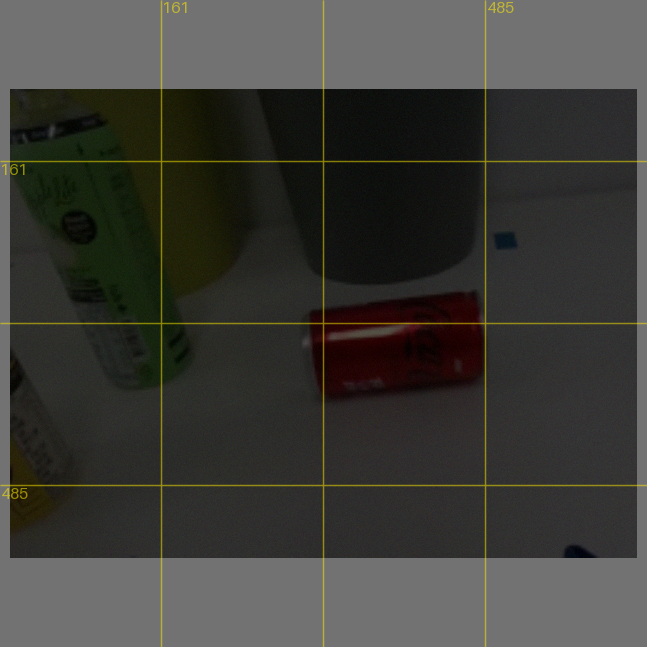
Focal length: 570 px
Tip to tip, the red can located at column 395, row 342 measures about 100 millimeters.
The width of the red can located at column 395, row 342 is 55 millimeters.
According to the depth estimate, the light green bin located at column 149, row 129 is 423 millimeters from the camera.
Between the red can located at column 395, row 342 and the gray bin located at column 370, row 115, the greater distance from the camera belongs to the gray bin.
